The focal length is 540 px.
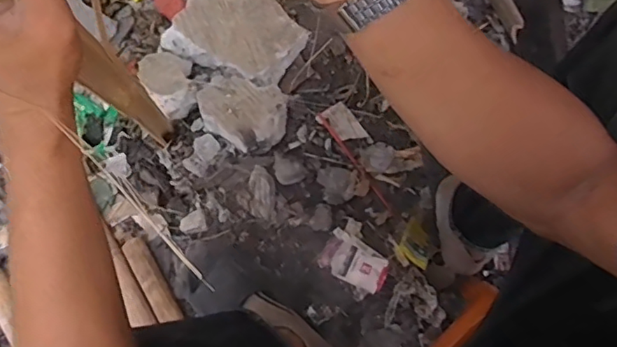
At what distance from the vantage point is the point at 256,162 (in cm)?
95.7

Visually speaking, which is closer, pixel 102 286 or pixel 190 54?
pixel 102 286

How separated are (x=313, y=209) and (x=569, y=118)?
0.614 metres

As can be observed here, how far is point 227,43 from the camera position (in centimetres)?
100.0

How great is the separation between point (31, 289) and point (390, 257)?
26.03 inches

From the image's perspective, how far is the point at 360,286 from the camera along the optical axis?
2.907 ft

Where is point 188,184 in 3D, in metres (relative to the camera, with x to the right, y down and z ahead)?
(-0.217, 0.020, 0.970)

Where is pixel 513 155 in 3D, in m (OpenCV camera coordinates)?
(0.130, -0.011, 0.340)

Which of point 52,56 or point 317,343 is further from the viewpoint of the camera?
point 317,343

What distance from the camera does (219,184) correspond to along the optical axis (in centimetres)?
96.2

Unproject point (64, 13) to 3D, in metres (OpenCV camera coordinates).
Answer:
(-0.122, -0.080, 0.268)

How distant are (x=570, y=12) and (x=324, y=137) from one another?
51.4cm

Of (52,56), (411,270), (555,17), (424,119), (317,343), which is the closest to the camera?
(52,56)

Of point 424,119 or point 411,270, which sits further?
point 411,270

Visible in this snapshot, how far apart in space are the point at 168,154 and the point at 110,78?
38.0 cm

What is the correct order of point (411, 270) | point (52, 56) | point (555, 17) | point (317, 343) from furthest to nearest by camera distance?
point (555, 17) > point (411, 270) > point (317, 343) > point (52, 56)

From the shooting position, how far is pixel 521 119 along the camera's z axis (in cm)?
32.4

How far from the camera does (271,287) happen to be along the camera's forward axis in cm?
90.1

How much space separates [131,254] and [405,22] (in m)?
0.770

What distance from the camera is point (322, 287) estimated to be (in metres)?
0.892

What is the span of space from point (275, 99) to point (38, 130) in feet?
2.203

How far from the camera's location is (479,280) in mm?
855

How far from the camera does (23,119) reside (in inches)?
11.66
